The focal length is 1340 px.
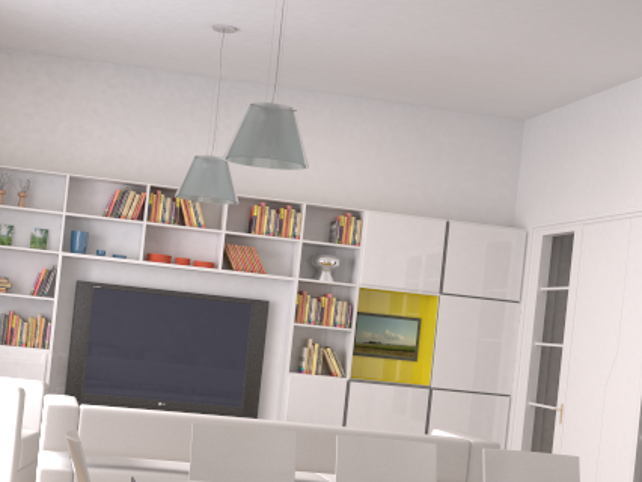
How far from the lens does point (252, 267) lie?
11.4 metres

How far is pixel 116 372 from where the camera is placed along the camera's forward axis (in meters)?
11.3

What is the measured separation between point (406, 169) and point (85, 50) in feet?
9.91

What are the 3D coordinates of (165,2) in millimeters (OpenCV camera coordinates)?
(-1056, -1608, 9136)

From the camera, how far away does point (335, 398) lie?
37.5 ft

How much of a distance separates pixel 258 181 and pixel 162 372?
1883mm

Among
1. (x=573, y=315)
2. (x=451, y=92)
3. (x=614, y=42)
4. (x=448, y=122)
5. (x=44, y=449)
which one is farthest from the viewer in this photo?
(x=448, y=122)

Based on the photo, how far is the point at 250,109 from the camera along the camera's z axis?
7.09 meters

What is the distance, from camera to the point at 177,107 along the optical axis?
1167 centimetres

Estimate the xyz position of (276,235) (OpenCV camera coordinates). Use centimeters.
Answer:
(-38, -4, 1144)

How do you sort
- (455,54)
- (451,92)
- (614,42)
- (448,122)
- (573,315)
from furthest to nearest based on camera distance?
1. (448,122)
2. (451,92)
3. (573,315)
4. (455,54)
5. (614,42)

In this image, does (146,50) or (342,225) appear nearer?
(146,50)

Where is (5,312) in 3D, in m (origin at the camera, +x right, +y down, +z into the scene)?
(-2.66, 0.60, 11.19)

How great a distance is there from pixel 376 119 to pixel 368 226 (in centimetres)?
106

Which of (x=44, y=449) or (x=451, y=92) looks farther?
(x=451, y=92)

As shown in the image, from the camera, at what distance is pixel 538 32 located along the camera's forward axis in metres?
8.92

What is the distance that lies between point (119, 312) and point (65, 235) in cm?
80

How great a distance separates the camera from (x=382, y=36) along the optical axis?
952cm

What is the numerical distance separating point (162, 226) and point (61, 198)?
89 centimetres

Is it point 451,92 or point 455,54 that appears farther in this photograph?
point 451,92

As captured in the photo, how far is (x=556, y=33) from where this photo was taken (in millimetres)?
8921

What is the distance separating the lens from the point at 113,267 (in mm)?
11392

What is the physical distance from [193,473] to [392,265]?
5.96 meters
